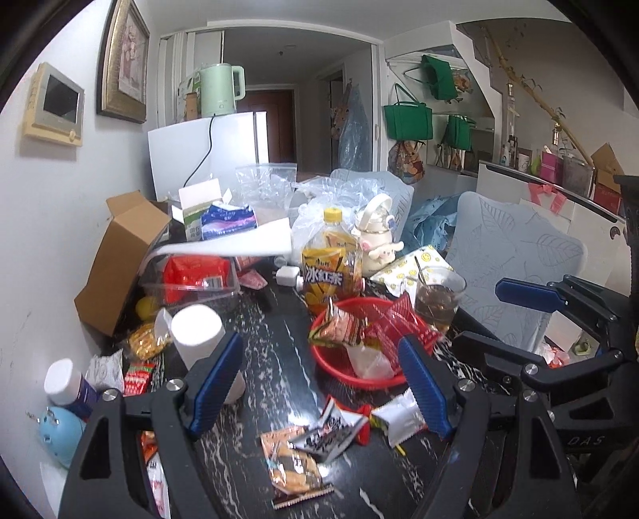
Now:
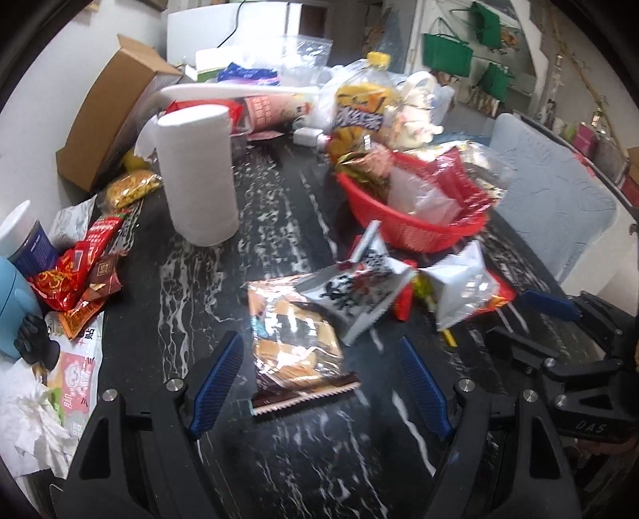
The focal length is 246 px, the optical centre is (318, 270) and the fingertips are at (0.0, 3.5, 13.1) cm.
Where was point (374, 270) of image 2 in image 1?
[334, 429]
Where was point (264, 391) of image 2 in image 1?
[279, 496]
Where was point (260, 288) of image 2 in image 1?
[268, 441]
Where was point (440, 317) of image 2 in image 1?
[390, 440]
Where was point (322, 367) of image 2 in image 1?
[310, 482]
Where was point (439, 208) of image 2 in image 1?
[383, 368]
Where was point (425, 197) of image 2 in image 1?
[373, 362]
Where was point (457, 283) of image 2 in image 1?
[398, 419]
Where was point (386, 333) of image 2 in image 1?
[354, 454]
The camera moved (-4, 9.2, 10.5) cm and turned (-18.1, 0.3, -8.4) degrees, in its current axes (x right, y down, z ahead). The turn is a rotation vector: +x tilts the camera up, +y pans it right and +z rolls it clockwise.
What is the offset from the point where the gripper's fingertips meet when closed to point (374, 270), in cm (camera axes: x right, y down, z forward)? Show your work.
In image 1: (334, 429)
Lens distortion: too large to triangulate
Estimated depth ≈ 15.7 cm
Right of the camera = (x − centre x) × depth / focal length = (374 − 318) × 15.7 / 246 = 3.6 cm
Down from the camera = (y − centre y) × depth / focal length = (270 − 270) × 15.7 / 246 = 0.0 cm
From the fingertips = (right, down, depth) − fingertips = (3.6, 0.0, 15.7) − (0.0, 3.5, 13.1) = (3.6, -3.5, 2.6) cm
Is that point where the fingertips would close? no
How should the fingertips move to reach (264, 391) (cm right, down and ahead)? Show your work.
In image 1: (279, 496)
Lens distortion: too large to triangulate
Estimated depth ≈ 12.9 cm
Right of the camera ≈ -3.2 cm
Down from the camera ≈ 7.1 cm
From the fingertips = (right, down, depth) − fingertips = (-3.2, 7.1, 12.9) − (0.0, 3.5, 13.1) = (-3.2, 3.6, -0.2) cm
Is that point where the fingertips would close? no
